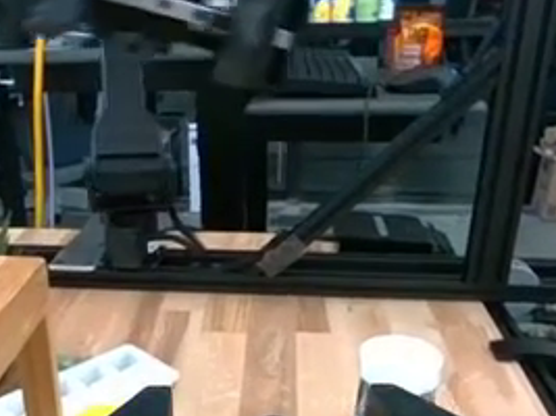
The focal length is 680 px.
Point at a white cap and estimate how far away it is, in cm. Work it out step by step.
Location: (402, 360)
Edge pixels: (361, 352), (442, 372)
Size in pixels = √((442 - 361)² + (372 - 352)²) = 83 px
Physical size ≈ 4.5 cm
Depth = focal length × physical size / size in pixels = 680 × 4.5 / 83 = 36.9 cm
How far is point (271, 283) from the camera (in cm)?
70.3
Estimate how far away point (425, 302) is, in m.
0.68
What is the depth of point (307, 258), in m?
0.74
